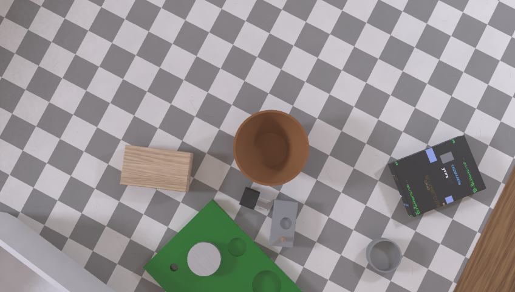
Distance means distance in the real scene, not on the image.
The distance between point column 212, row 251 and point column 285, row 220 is 11.0 cm.
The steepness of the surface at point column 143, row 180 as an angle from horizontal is 0 degrees.
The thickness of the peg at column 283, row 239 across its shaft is 0.6 cm.
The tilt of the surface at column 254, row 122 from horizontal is 63 degrees.
